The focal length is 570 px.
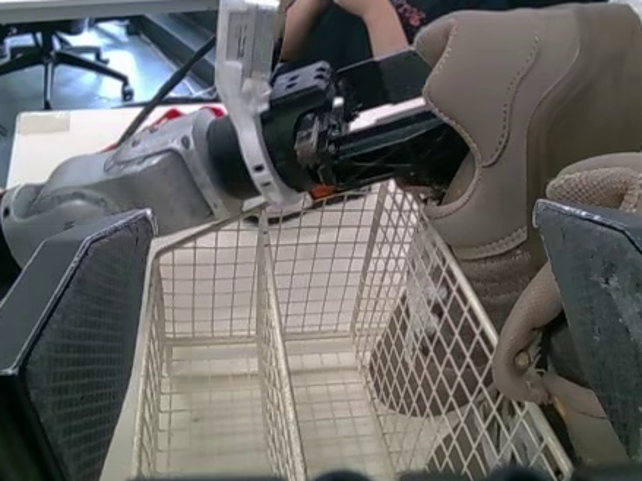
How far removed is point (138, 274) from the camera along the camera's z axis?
0.098m

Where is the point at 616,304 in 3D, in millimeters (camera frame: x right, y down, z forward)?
(41, 9, 81)

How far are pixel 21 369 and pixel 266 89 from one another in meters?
0.219

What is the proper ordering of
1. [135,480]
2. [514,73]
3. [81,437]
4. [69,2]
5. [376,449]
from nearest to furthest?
[135,480], [81,437], [514,73], [376,449], [69,2]

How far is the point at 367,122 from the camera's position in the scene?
0.822 ft

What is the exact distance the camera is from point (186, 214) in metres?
0.296

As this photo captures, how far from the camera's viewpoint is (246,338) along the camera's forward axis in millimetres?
446

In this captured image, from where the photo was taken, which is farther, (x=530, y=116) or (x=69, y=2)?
(x=69, y=2)

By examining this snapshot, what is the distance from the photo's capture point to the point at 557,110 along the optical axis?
0.189m

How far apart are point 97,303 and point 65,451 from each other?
0.019m

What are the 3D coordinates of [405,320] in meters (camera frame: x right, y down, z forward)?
(0.047, 0.044, 0.323)

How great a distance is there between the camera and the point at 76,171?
0.293m

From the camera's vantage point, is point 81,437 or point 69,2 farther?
point 69,2

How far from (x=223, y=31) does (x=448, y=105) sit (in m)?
0.107

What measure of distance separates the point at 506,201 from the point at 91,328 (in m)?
0.169

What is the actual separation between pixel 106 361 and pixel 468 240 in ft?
0.572

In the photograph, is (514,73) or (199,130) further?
(199,130)

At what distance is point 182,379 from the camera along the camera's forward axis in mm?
415

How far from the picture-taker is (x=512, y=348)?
17.5 centimetres

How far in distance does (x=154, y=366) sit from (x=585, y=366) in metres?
0.312

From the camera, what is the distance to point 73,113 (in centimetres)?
71.6

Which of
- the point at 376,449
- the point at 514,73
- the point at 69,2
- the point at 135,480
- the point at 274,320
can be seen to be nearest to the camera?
the point at 135,480

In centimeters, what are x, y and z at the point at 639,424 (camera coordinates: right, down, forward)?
(4.2, 2.4, 7.7)
